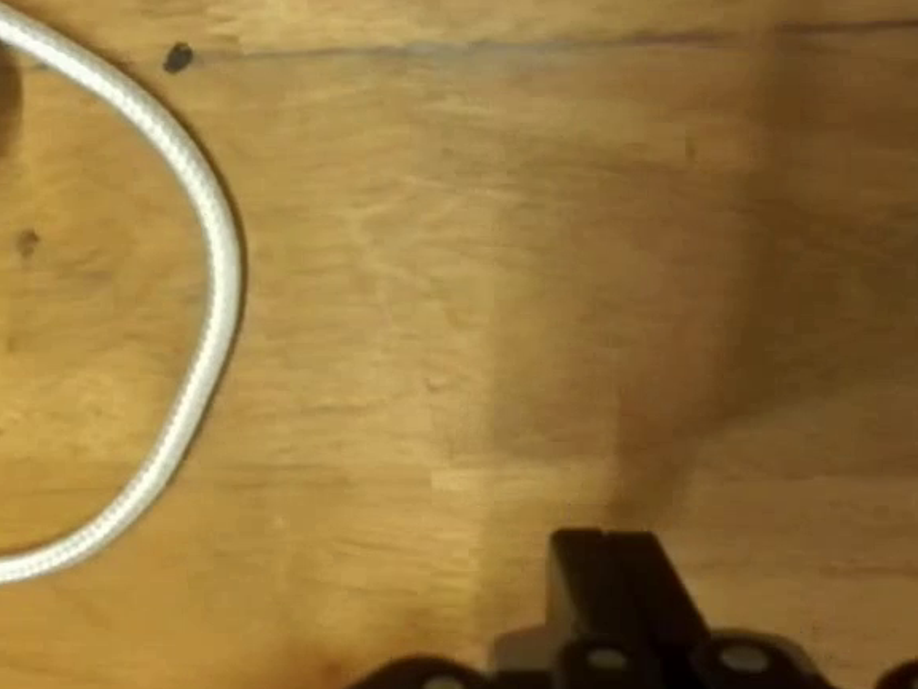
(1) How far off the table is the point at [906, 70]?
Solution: Its height is 0.0 centimetres.
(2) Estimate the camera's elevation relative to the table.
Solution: The camera is at 21.4 centimetres.
